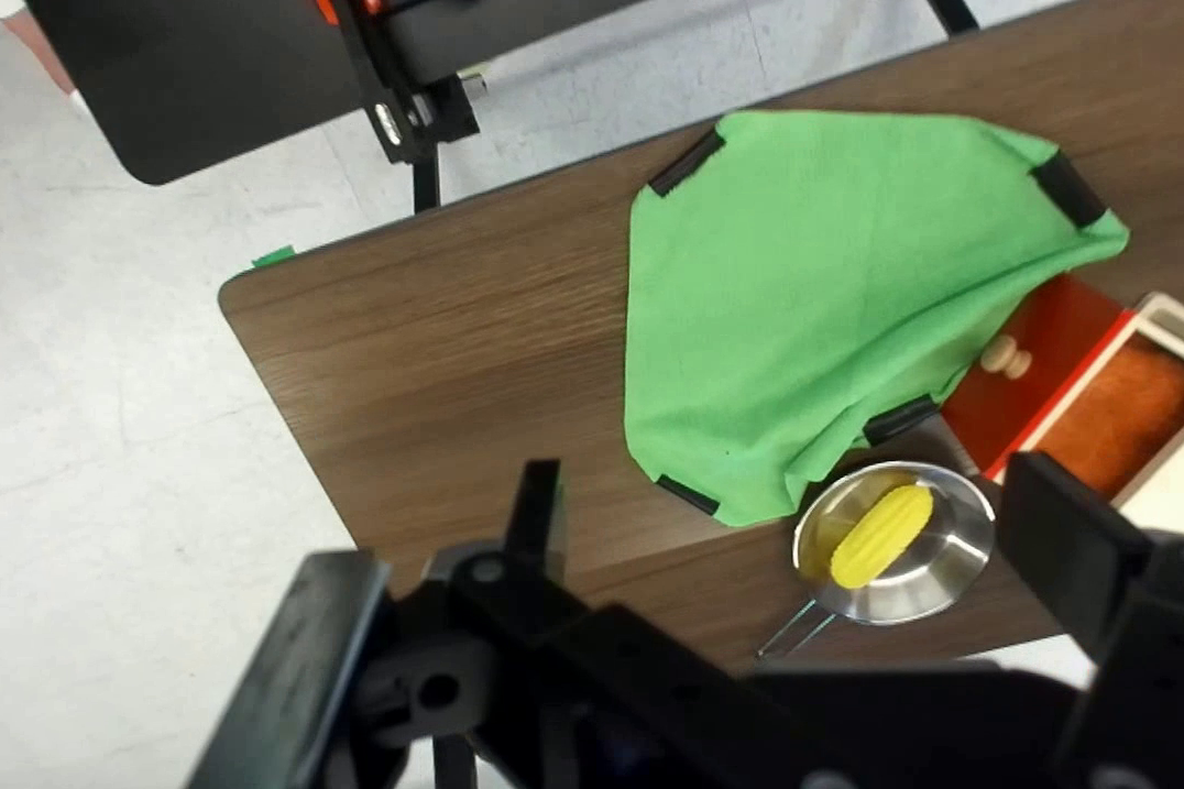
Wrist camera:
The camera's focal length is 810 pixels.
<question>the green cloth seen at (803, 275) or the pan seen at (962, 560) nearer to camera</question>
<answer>the green cloth</answer>
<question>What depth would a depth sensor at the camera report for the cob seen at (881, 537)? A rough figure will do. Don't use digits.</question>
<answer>fifty-six centimetres</answer>
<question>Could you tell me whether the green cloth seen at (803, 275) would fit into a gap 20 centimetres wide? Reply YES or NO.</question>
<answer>NO</answer>
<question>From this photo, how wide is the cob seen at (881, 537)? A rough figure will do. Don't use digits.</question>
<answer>four centimetres</answer>
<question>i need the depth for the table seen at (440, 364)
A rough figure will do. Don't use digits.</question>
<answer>fifty-three centimetres</answer>
